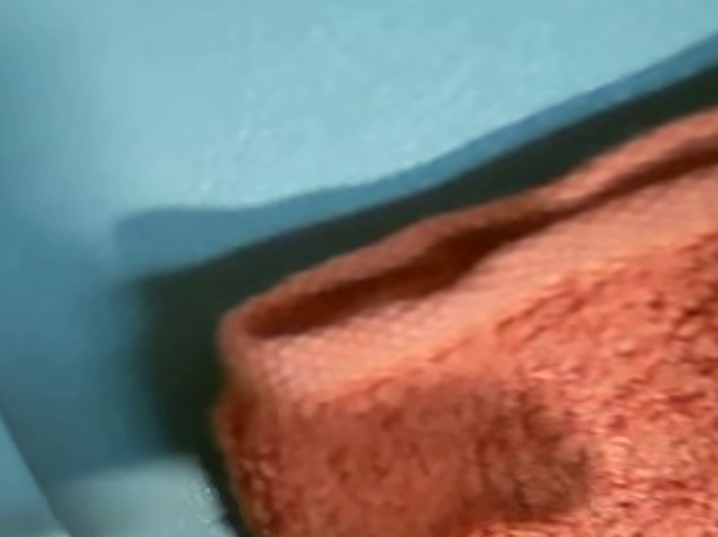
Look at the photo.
Q1. Distance from the blanket at pixel [616, 508] to pixel [575, 52]? (Use "absent" if it's out of view.)
A1. 6.7 cm

Q2. What depth does the camera see pixel [323, 269] at?
A2. 12.1 cm

Q3. Report the depth value at pixel [533, 64].
A3. 11.5 cm

